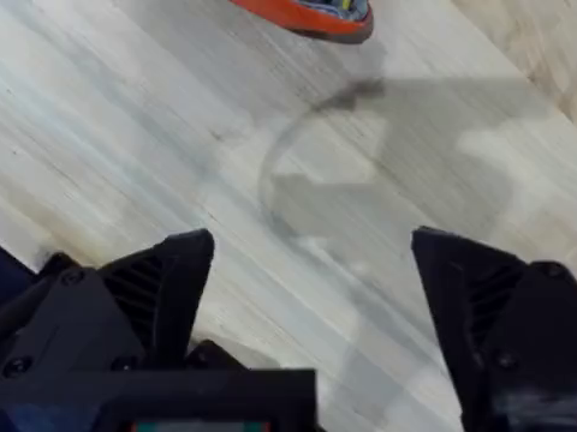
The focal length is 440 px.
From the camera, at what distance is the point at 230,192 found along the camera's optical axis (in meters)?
0.410

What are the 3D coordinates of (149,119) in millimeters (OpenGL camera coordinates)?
(-124, 87, -401)

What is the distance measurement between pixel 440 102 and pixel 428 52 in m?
0.042

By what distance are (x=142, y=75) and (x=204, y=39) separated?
0.065m

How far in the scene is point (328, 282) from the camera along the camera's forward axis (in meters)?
0.423

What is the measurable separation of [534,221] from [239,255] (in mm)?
270

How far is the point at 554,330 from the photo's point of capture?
10.8 cm

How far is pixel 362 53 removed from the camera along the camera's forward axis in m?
0.359

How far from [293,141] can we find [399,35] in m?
0.123

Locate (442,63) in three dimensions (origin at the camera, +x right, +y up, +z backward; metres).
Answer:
(0.126, 0.125, -0.352)

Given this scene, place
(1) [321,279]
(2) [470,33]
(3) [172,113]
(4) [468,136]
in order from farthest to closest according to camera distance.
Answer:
(1) [321,279]
(3) [172,113]
(4) [468,136]
(2) [470,33]

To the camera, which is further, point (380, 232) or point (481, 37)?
point (380, 232)

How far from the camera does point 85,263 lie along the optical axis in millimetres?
455

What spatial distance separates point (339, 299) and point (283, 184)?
0.126m

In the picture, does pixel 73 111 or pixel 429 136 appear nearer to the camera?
pixel 429 136

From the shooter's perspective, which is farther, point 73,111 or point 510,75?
point 73,111

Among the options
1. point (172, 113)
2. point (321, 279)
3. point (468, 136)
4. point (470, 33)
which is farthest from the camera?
point (321, 279)

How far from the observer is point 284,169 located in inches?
15.63

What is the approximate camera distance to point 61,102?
0.408 metres

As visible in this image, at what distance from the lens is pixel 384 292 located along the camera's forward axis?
41.8 cm

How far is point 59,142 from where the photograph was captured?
0.419 m

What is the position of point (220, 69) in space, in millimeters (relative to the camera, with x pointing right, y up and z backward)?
(-58, 127, -379)

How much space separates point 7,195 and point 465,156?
43.3 centimetres
